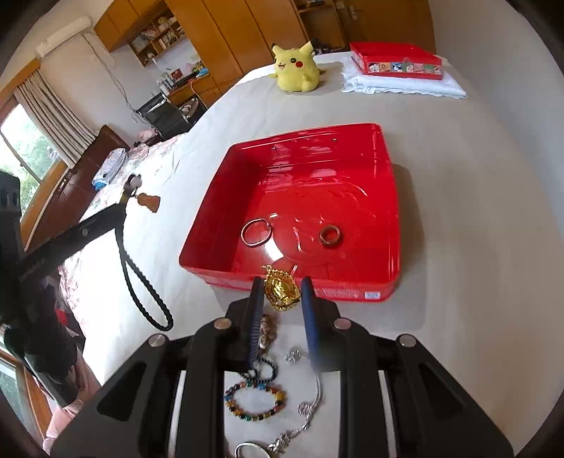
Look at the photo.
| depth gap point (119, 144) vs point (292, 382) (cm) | 169.7 |
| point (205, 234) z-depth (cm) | 29.5 |
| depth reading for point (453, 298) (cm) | 17.6 |
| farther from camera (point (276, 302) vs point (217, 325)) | point (276, 302) |
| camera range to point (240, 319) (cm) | 8.5 |
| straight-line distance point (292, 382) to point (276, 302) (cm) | 14.5 |
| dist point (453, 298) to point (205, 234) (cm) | 33.0 |
